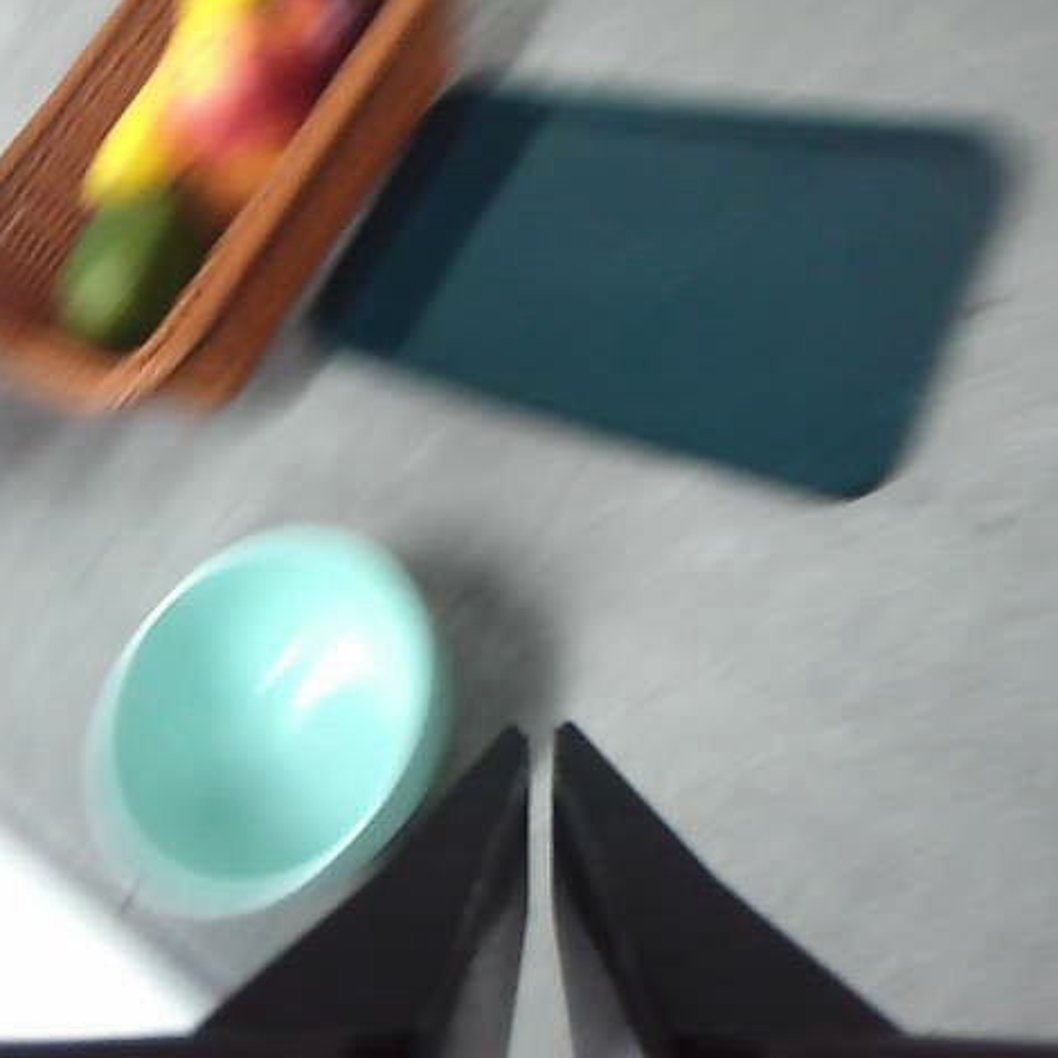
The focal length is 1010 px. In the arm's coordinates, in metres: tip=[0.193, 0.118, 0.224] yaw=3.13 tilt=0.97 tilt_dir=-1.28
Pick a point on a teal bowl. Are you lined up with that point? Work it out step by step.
Teal bowl: pixel (271, 732)
Going straight down, the gripper lands at: (821, 970)
Offset right in the image ~ -0.188 m
Offset up in the image ~ 0.086 m
Image right, in the arm's axes = (cos(yaw), sin(yaw)) = (cos(3.13), sin(3.13)) = (-1.000, 0.012)
Image up, in the arm's axes = (-sin(yaw), cos(yaw)) = (-0.012, -1.000)
Move = offset right * image right + offset up * image up = -0.188 * (-1.000, 0.012) + 0.086 * (-0.012, -1.000) = (0.187, -0.088) m
New position = tip + move = (0.193, 0.118) + (0.187, -0.088) = (0.380, 0.030) m
Length of the move = sqrt(0.187**2 + (-0.088)**2) = 0.207 m
Lined up (within 0.02 m)? 0.207 >= 0.02, so no
